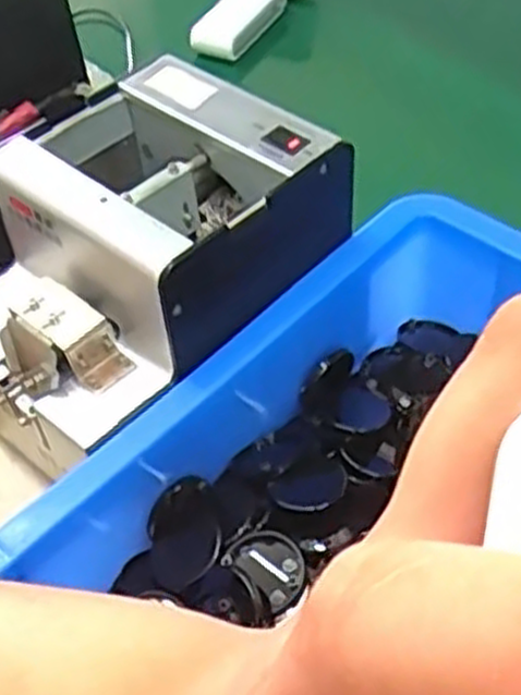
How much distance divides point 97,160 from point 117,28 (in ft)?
1.288

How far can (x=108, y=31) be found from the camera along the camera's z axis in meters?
0.809

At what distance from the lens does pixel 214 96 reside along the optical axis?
44.1 centimetres

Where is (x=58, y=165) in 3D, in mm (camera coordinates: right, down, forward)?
(-92, -82, 405)

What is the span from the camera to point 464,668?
0.075m

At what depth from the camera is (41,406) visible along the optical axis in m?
0.408

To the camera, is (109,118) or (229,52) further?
(229,52)

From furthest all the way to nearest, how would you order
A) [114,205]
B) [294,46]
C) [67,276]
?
[294,46] → [67,276] → [114,205]

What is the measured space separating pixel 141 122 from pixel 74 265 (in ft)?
0.296

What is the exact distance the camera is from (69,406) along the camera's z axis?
417 mm

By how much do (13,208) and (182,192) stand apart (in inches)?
3.24

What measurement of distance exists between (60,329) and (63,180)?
68mm

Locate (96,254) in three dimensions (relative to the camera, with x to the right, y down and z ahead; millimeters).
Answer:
(-77, -43, 412)

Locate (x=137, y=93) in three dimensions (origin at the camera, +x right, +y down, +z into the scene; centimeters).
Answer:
(-6.2, -12.8, 45.2)

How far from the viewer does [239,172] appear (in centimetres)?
45.0

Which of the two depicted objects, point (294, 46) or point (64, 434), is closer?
point (64, 434)

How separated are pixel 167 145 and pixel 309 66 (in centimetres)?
41.9

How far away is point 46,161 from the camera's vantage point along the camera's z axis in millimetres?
408

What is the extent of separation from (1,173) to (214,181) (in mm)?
113

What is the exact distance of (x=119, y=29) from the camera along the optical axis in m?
0.813

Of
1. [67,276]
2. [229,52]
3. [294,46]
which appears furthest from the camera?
[294,46]

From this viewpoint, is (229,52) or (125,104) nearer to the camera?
(125,104)

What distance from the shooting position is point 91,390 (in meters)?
0.416
